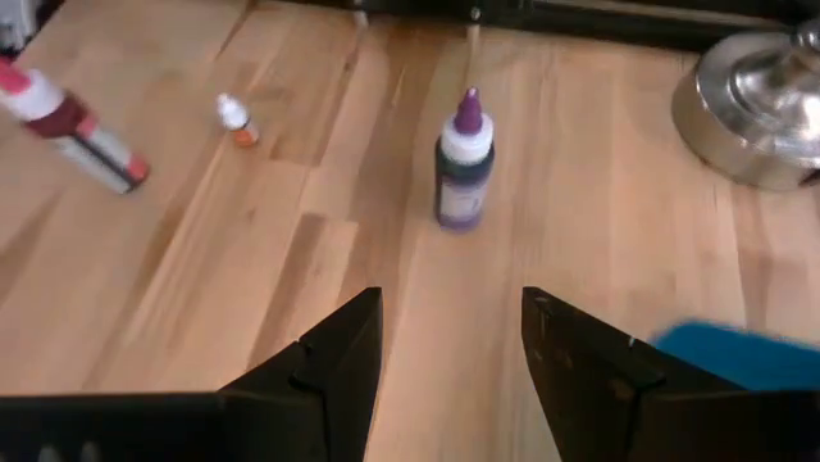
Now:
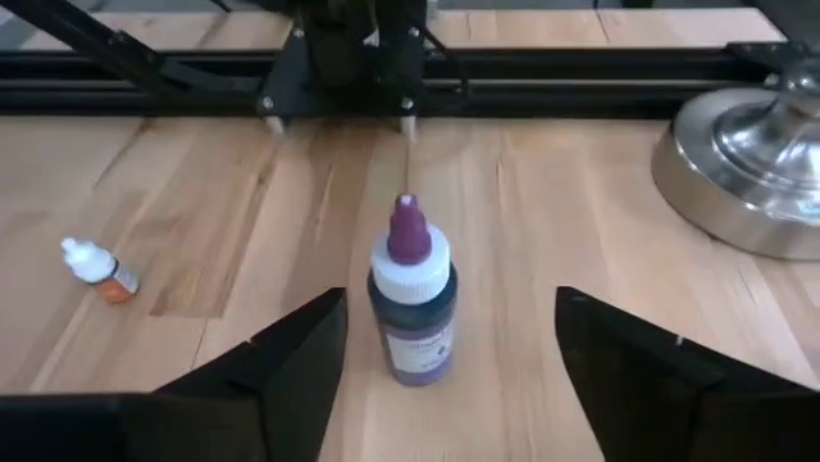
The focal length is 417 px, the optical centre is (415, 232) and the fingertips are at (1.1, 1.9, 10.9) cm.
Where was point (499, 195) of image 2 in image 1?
[538, 103]
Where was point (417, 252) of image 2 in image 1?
[473, 127]
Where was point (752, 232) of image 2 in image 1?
[737, 162]
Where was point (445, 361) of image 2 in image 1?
[475, 217]
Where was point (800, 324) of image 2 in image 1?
[745, 235]
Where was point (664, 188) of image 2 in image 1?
[677, 117]
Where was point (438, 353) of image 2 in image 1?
[472, 207]
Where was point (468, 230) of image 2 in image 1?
[508, 125]
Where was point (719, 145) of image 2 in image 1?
[732, 86]
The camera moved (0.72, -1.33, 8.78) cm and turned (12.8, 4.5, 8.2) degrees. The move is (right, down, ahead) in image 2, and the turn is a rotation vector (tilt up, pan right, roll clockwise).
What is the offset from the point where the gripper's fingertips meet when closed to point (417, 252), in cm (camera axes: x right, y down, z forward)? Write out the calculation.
In image 1: (473, 127)
Lens distortion: small
With the camera's turn undone = (473, 127) rotated by (-12.8, -4.5, -8.2) degrees = (430, 218)
Parallax in y = 218 − 252 = -34 px
Pixels from centre = 218 − 232 = -14 px
Depth = (focal length × move down − pixels from centre × move ahead) ÷ parallax = (417 × (-1.33) − (-14) × 8.78) ÷ (-34) = (-554.61 − (-122.92)) ÷ (-34) = -431.69 ÷ (-34) = 12.7 cm
Right of the camera = (x − centre x) × depth ÷ focal length = (417 − 415) × 12.7 ÷ 417 = 0.1 cm
Down from the camera = (y − centre y) × depth ÷ focal length = (252 − 232) × 12.7 ÷ 417 = 0.6 cm
Offset = (right, down, depth) − fingertips = (0.1, 0.6, 12.7) − (1.1, 1.9, 10.9) = (-1.0, -1.3, 1.8) cm
Between the fingers? no
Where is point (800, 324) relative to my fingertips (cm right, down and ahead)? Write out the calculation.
In image 1: (745, 235)
Lens distortion: small
With the camera's turn undone = (745, 235) rotated by (-12.8, -4.5, -8.2) degrees = (703, 283)
Parallax in x = 703 − 800 = -97 px
Pixels from centre = 703 − 415 = 288 px
Depth = (focal length × move right − pixels from centre × move ahead) ÷ parallax = (417 × 0.72 − 288 × 8.78) ÷ (-97) = (300.24 − 2528.64) ÷ (-97) = -2228.4 ÷ (-97) = 23.0 cm
Right of the camera ≈ 21.5 cm
Down from the camera ≈ 5.1 cm
Offset = (right, down, depth) − fingertips = (21.5, 5.1, 23.0) − (1.1, 1.9, 10.9) = (20.4, 3.2, 12.1) cm
Between the fingers? no
